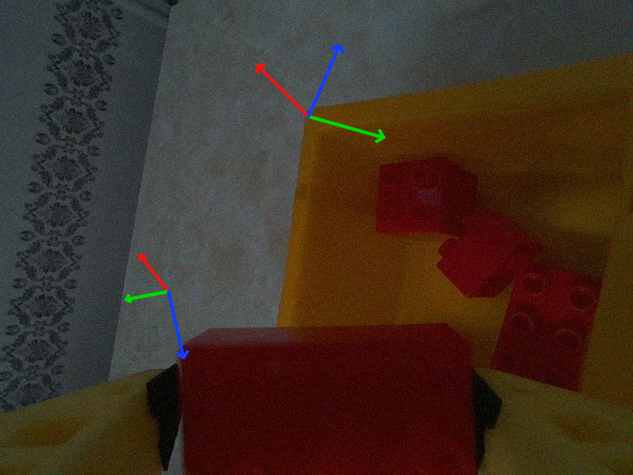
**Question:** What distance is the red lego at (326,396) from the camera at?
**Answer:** 8.0 centimetres

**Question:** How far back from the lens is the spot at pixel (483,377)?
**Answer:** 8.4 centimetres

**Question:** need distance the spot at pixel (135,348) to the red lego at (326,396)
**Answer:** 44.1 centimetres

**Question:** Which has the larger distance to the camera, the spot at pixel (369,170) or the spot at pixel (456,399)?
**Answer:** The spot at pixel (369,170)

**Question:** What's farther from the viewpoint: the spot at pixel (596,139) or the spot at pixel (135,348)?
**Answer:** The spot at pixel (135,348)

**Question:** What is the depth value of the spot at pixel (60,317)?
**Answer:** 51.0 centimetres

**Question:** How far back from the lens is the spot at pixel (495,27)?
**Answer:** 19.2 centimetres

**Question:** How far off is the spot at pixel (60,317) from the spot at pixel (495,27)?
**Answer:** 57.1 centimetres

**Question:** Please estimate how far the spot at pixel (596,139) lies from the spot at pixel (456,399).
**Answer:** 9.8 centimetres

